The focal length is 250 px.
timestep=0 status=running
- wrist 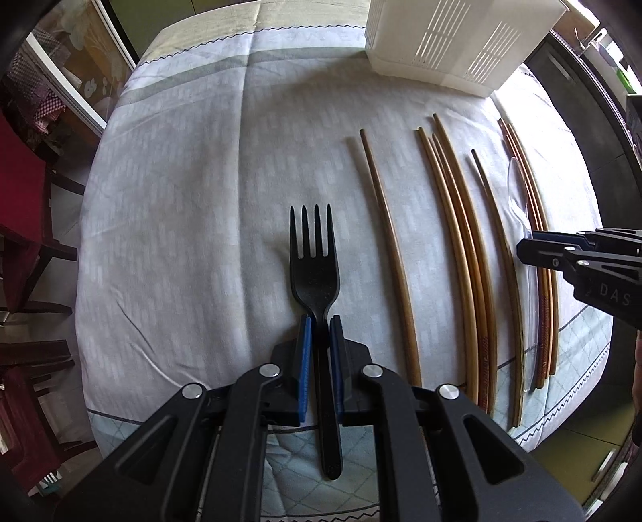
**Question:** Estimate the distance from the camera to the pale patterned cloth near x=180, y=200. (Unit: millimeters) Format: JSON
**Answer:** {"answer_mm": 135}

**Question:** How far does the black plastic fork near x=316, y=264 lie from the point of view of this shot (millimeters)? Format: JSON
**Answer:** {"answer_mm": 129}

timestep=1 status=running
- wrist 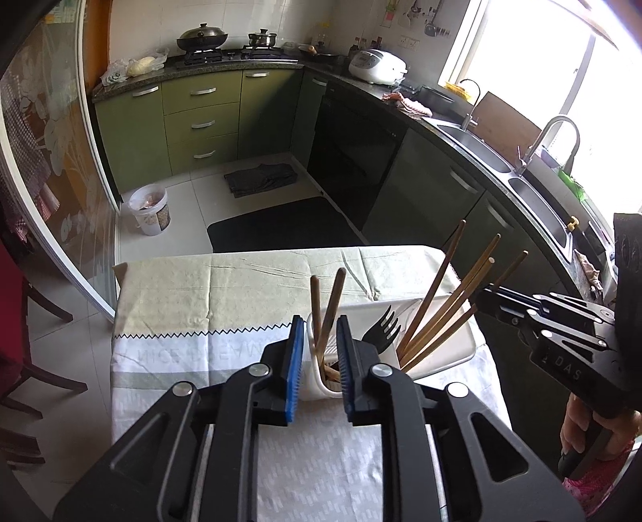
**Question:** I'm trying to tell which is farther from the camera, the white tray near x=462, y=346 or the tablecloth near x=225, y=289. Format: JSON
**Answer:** {"answer": "tablecloth"}

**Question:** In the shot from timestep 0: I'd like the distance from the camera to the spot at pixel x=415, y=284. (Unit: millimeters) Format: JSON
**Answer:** {"answer_mm": 135}

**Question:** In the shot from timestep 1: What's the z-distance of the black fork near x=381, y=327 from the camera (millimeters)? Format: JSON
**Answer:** {"answer_mm": 186}

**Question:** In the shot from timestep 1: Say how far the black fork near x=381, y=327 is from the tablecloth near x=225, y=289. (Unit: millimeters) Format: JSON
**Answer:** {"answer_mm": 233}

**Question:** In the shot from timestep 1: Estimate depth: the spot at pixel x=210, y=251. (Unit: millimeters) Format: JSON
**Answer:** {"answer_mm": 1197}

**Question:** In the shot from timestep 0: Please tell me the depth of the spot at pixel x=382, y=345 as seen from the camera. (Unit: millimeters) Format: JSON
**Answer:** {"answer_mm": 129}

